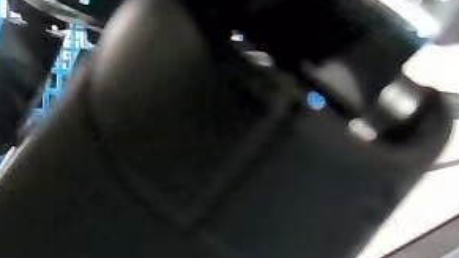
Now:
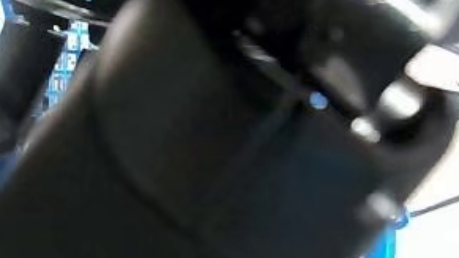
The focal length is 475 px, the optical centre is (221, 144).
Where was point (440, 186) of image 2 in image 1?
hidden
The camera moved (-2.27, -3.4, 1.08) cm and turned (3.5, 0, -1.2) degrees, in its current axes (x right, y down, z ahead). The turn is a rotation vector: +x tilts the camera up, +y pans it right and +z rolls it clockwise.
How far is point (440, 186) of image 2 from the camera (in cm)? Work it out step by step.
In image 1: hidden, so can't triangulate
Estimated depth ≈ 78.7 cm
